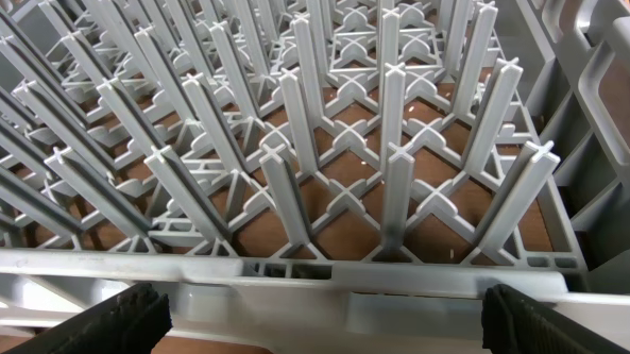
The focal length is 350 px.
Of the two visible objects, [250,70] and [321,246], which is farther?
[250,70]

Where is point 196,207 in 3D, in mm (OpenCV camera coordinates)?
(-63, 16, 181)

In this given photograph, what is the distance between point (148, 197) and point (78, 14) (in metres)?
0.32

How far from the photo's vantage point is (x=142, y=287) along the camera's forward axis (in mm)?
88

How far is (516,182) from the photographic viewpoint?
0.14 metres

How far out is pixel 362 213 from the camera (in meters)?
0.20

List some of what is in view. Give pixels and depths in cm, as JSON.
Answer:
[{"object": "grey dish rack", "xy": [346, 151], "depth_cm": 25.1}]

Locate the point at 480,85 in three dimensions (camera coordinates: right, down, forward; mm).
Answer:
(127, -70, 263)

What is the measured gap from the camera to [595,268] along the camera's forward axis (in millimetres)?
178

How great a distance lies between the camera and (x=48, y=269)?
117mm

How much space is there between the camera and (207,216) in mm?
192

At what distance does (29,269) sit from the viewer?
0.12 m

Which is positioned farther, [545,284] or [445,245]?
[445,245]

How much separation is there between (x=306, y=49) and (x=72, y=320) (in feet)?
0.62

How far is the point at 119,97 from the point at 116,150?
102 mm

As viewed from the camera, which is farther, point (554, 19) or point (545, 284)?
point (554, 19)

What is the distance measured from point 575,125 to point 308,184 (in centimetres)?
16.5

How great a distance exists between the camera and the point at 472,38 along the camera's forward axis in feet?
0.67
